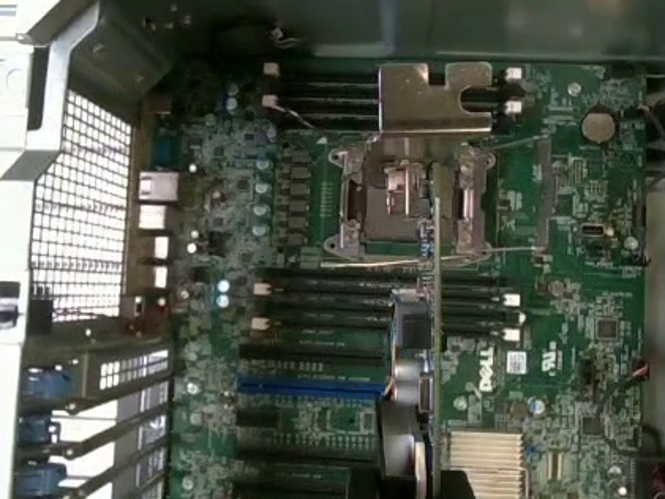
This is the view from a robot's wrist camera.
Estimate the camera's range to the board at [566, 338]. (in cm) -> 36.8
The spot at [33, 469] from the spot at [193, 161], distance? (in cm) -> 20.4
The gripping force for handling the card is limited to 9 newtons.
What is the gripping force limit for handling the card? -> The gripping force is limited to 9 newtons.
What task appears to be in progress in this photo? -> Installing or removing an expansion card
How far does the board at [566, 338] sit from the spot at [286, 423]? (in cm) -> 17.7
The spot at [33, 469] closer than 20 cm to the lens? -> no
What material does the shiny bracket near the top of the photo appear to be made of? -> Metal
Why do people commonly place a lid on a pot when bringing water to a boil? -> A lid keeps heat in, so the water boils sooner.
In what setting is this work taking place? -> Inside an open computer case
